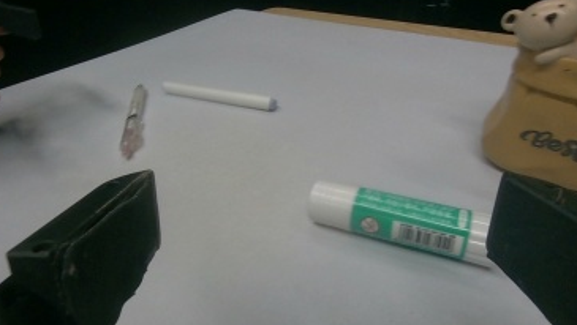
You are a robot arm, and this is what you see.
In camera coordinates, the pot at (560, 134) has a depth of 0.182 metres.
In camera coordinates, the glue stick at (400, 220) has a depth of 0.172 metres.
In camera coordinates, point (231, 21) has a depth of 0.600 metres.
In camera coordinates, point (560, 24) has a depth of 0.161 metres.
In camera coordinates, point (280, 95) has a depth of 0.351 metres.
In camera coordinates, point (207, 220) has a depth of 0.221 metres.
